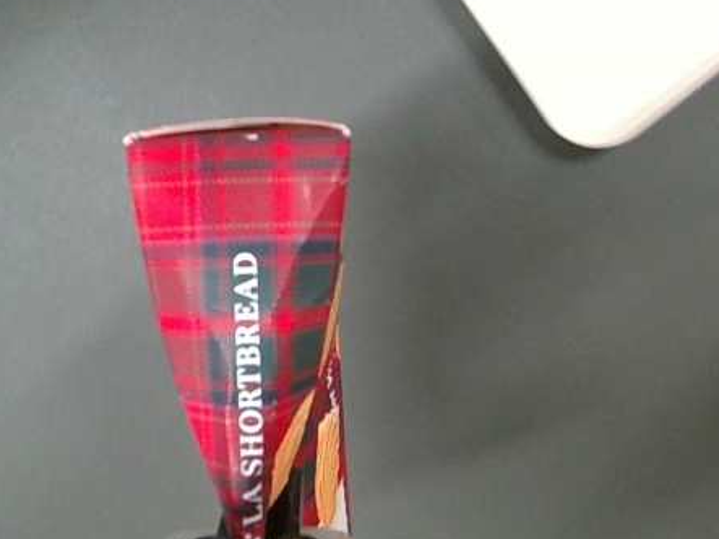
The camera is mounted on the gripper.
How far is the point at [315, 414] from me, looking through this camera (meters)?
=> 0.143 m.
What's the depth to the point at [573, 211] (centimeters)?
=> 37.9 cm.
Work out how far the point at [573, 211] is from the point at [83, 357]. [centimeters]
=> 30.3 cm.
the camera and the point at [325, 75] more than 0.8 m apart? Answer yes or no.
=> No.
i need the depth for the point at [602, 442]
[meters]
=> 0.414 m.
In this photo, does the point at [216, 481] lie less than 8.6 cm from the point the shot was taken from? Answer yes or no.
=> No.
